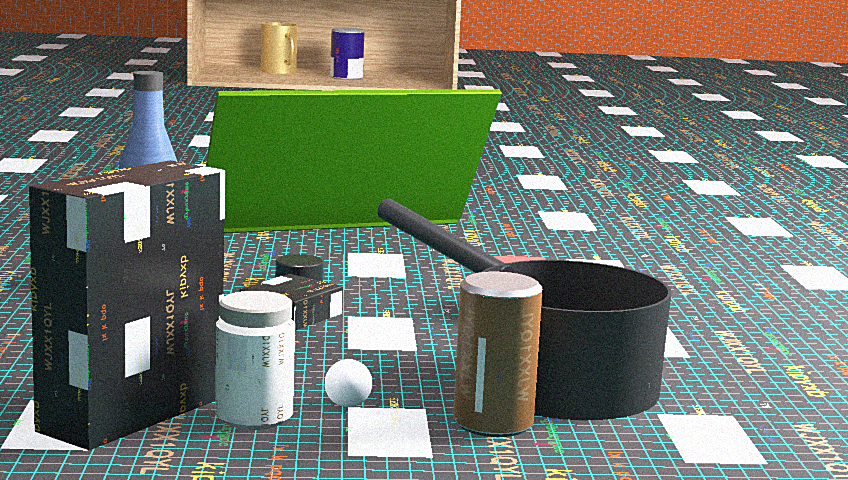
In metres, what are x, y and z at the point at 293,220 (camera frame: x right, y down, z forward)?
(-0.164, -0.025, 1.797)

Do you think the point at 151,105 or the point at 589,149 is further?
the point at 589,149

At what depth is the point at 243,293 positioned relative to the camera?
1.16 metres

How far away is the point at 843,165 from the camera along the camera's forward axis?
244.2 centimetres

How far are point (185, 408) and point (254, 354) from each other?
9.3 cm

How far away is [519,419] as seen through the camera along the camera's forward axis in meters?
1.15

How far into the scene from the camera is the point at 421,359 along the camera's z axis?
1331 mm

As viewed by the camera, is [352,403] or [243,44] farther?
[243,44]

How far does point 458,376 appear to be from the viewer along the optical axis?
1.15 meters

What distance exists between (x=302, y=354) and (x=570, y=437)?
0.29m

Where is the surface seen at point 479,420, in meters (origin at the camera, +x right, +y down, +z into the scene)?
(0.044, 0.144, 1.143)

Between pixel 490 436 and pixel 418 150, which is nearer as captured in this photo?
pixel 490 436

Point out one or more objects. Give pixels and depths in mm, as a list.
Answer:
- box [124, 298]: 1088 mm
- jar [254, 360]: 1121 mm

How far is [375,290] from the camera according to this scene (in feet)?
5.10

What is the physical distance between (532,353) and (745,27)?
10.169 ft

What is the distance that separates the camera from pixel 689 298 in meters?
1.58

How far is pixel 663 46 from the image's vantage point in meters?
4.05

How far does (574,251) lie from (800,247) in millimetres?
307
